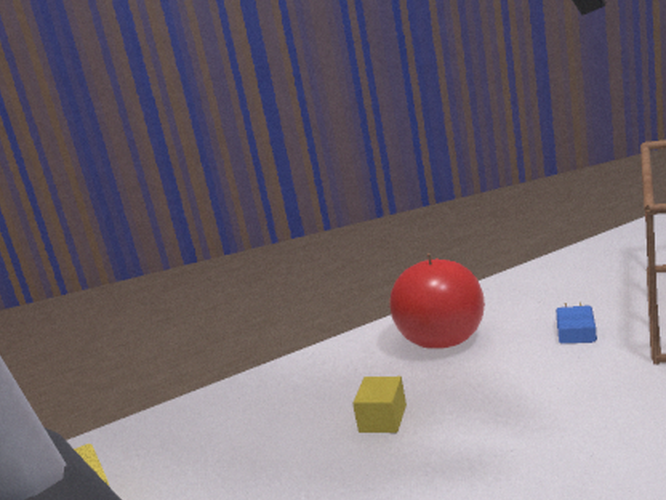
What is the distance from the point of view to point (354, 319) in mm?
2831

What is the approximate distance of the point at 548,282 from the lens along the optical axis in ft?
2.597

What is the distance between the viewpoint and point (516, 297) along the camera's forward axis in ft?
2.539

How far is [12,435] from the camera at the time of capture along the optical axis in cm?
23.6

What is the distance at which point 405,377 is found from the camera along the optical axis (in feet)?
2.185

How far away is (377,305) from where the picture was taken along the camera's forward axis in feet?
9.558

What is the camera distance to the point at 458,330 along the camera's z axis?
0.669m
